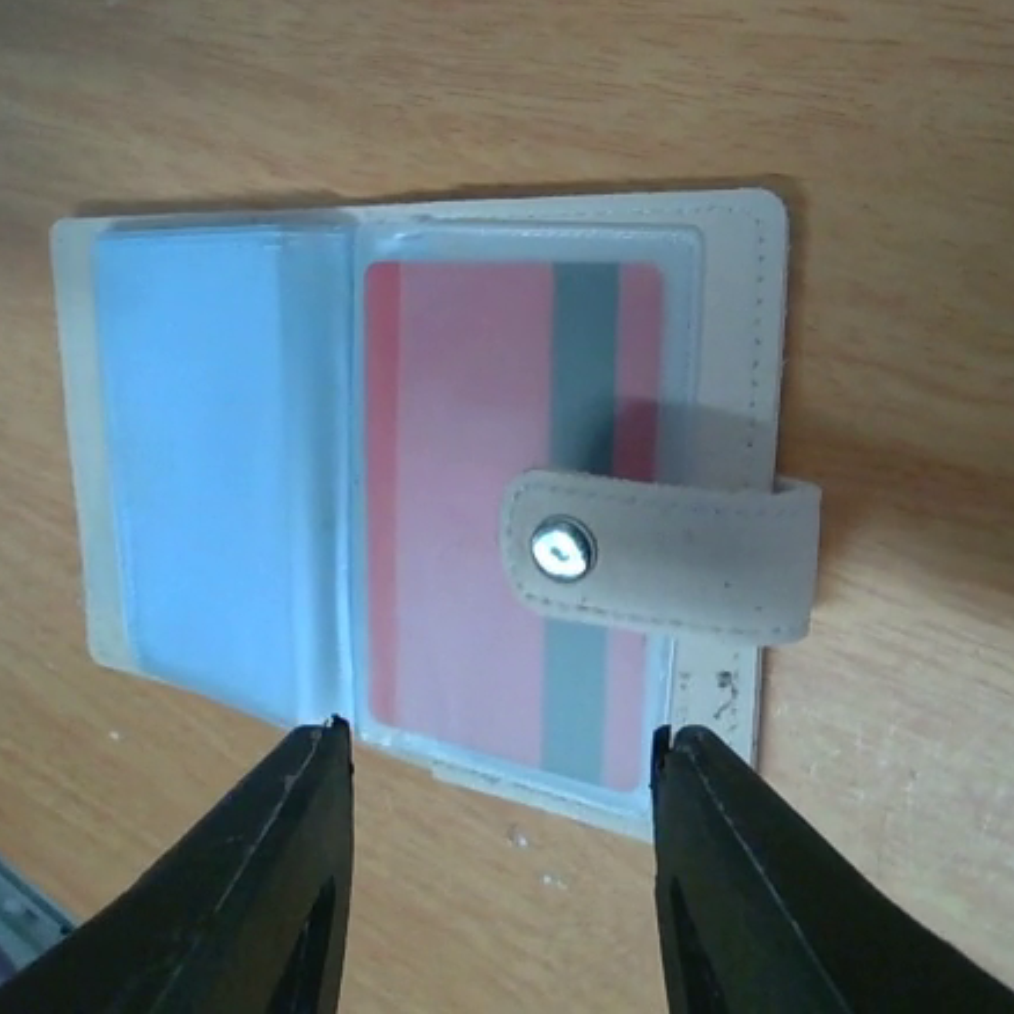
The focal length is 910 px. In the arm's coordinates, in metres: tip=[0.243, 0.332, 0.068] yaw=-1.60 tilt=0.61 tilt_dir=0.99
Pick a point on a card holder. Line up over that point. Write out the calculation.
Card holder: at (313, 399)
Where the gripper would land: (646, 656)
Error right in the image ≈ -0.069 m
Error up in the image ≈ 0.032 m
Image right, in the arm's axes = (cos(yaw), sin(yaw)) = (cos(-1.60), sin(-1.60)) = (-0.029, -1.000)
Image up, in the arm's axes = (-sin(yaw), cos(yaw)) = (1.000, -0.029)
Move = error right × image right + error up × image up = -0.069 × (-0.029, -1.000) + 0.032 × (1.000, -0.029) = (0.034, 0.068) m
Goal = tip + move = (0.243, 0.332) + (0.034, 0.068) = (0.277, 0.400) m
Length of the move = √(0.034² + 0.068²) = 0.076 m
Lined up before the move (within 0.02 m)? 0.076 ≥ 0.02, so no
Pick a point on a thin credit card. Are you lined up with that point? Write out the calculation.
Thin credit card: at (505, 366)
Where the gripper would land: (646, 656)
Error right in the image ≈ -0.029 m
Error up in the image ≈ 0.039 m
Image right, in the arm's axes = (cos(yaw), sin(yaw)) = (cos(-1.60), sin(-1.60)) = (-0.029, -1.000)
Image up, in the arm's axes = (-sin(yaw), cos(yaw)) = (1.000, -0.029)
Move = error right × image right + error up × image up = -0.029 × (-0.029, -1.000) + 0.039 × (1.000, -0.029) = (0.040, 0.028) m
Goal = tip + move = (0.243, 0.332) + (0.040, 0.028) = (0.283, 0.360) m
Length of the move = √(0.040² + 0.028²) = 0.049 m
Lined up (within 0.02 m)? 0.049 ≥ 0.02, so no
